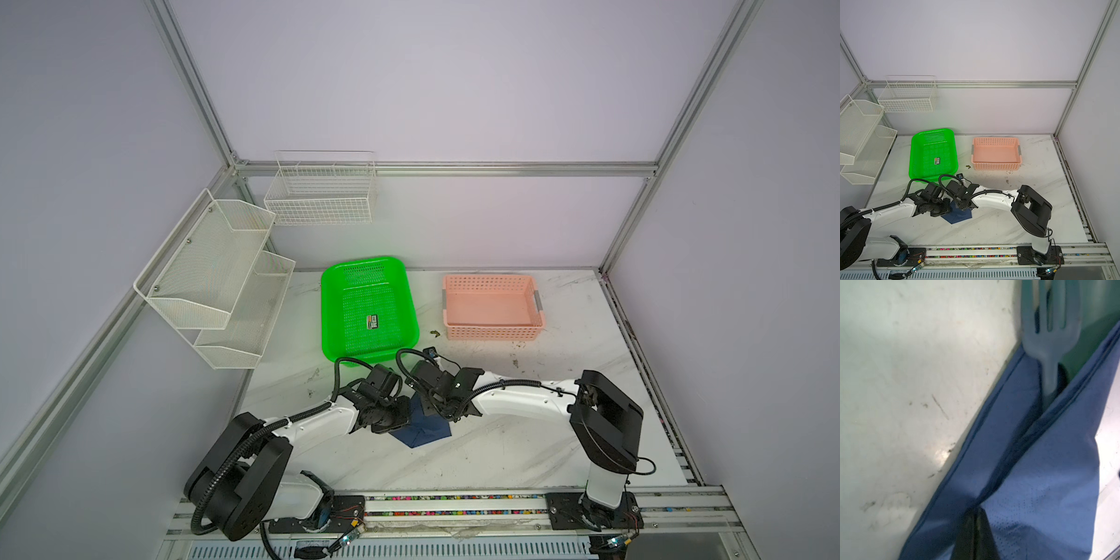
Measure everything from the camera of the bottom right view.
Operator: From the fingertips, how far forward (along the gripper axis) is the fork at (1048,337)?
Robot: 1.0 inches or so.
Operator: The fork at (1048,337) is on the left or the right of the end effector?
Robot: The fork at (1048,337)? right.
